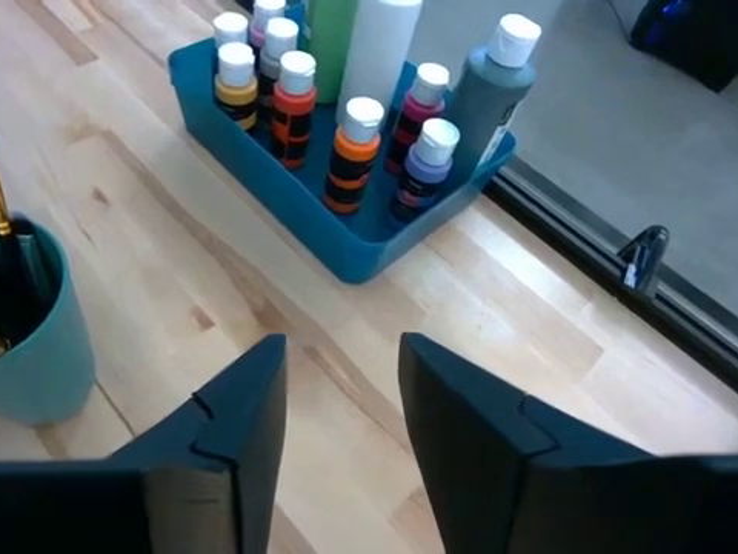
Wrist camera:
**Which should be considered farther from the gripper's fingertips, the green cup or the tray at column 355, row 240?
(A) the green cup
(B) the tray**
B

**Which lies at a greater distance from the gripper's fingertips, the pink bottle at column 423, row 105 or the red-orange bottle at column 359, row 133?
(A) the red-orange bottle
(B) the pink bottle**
B

